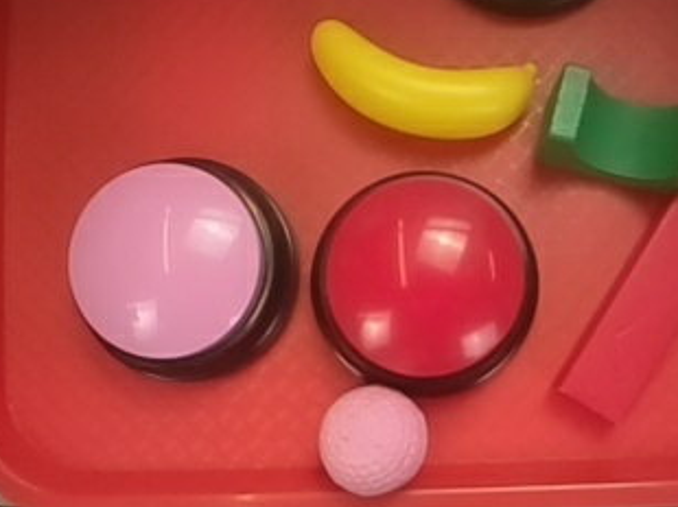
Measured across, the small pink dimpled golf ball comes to 0.039m.
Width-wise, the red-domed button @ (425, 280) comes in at 0.082m.
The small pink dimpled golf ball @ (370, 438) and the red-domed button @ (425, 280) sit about 0.059m from each other.
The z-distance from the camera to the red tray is 0.288m.
